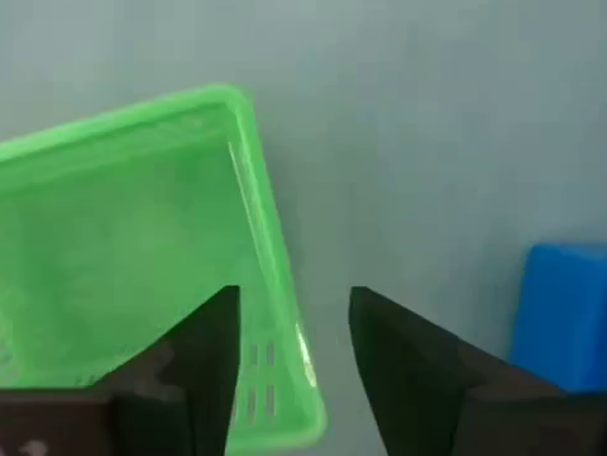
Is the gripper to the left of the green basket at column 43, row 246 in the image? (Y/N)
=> N
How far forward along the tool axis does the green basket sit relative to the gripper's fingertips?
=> 7 centimetres
